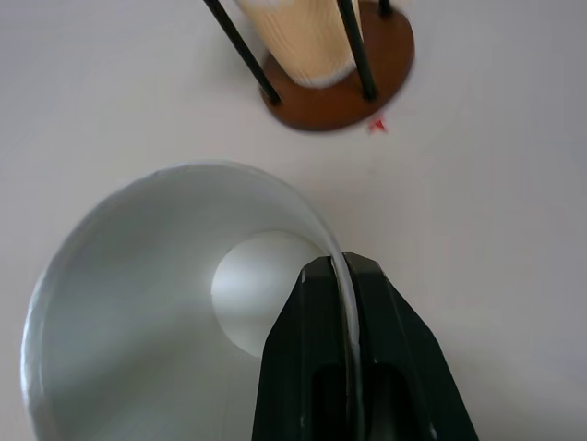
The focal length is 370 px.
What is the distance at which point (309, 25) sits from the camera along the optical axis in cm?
19.0

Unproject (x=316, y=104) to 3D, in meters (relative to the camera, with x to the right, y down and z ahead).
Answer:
(0.015, -0.075, 0.235)

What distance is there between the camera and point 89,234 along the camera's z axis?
0.088 metres

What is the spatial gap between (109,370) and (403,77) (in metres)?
0.213

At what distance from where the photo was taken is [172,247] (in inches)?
4.56

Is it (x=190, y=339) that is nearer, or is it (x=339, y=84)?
(x=190, y=339)

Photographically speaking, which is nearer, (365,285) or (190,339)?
(365,285)

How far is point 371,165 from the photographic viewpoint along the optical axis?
0.213 metres

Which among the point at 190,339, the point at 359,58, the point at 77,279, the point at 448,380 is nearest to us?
the point at 448,380

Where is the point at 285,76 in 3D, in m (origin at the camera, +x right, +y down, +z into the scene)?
(-0.005, -0.099, 0.250)

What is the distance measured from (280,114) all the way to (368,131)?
62 mm

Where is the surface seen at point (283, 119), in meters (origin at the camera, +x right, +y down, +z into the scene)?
(-0.006, -0.067, 0.241)

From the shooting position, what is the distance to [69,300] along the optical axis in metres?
0.088

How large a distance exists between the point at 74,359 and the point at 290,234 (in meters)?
0.074

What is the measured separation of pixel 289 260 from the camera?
0.442 ft

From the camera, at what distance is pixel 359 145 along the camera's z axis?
0.719ft

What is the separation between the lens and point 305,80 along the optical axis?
0.782ft

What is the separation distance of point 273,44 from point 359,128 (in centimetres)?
7.0

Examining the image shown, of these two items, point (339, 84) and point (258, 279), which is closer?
point (258, 279)

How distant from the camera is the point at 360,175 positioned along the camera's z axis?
213mm

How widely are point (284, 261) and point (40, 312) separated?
76mm

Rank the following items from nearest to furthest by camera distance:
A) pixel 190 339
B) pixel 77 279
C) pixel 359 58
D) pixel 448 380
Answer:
pixel 448 380 < pixel 77 279 < pixel 190 339 < pixel 359 58
